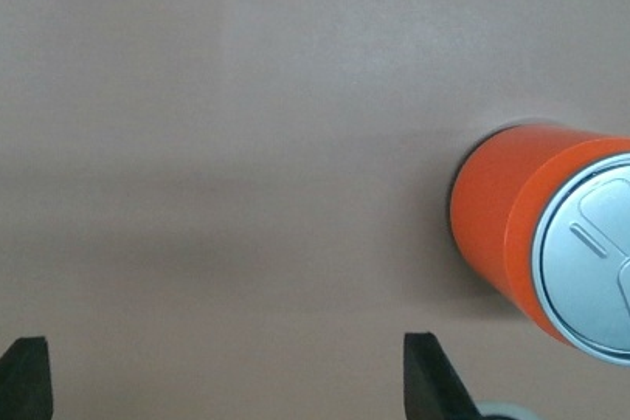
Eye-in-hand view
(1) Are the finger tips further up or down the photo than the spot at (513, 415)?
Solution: The finger tips are further up in the photo.
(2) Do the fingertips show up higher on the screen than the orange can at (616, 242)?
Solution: No.
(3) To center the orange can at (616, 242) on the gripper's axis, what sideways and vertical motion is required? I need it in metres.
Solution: Go 0.273 metres to the right and 0.060 metres down.
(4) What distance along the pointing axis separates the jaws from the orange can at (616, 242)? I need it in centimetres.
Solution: 27.2 centimetres ahead.
